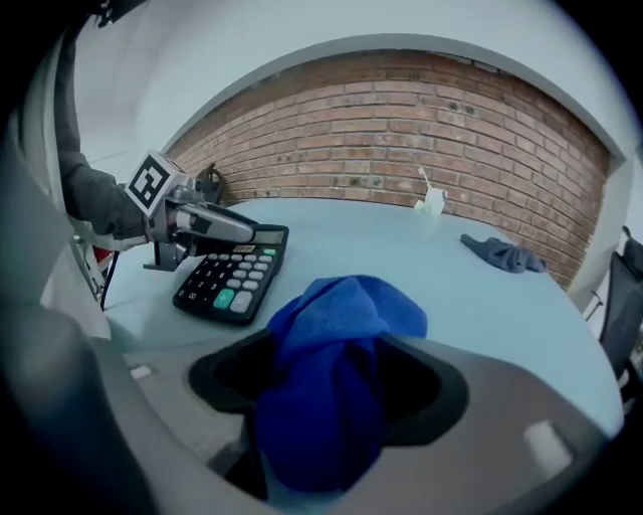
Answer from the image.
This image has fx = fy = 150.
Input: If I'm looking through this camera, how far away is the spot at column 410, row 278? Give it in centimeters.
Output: 18.8 centimeters.
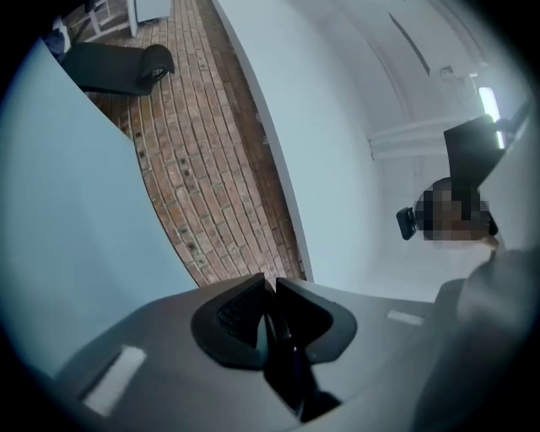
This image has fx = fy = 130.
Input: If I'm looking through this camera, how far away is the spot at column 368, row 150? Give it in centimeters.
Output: 113.5 centimeters.
